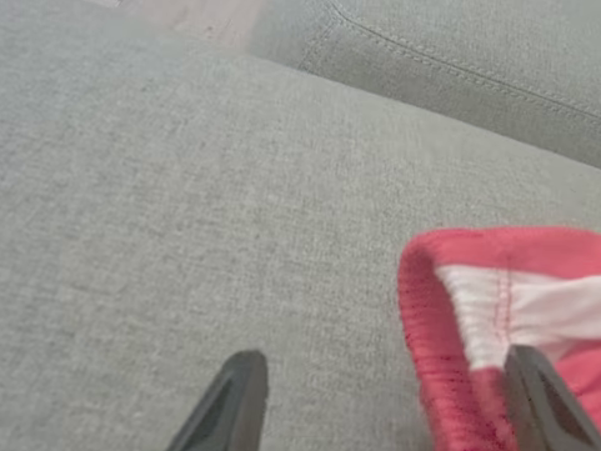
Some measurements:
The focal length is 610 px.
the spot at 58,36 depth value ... 237 mm
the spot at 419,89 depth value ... 414 mm
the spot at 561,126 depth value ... 420 mm
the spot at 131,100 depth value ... 210 mm
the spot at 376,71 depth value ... 415 mm
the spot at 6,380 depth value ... 119 mm
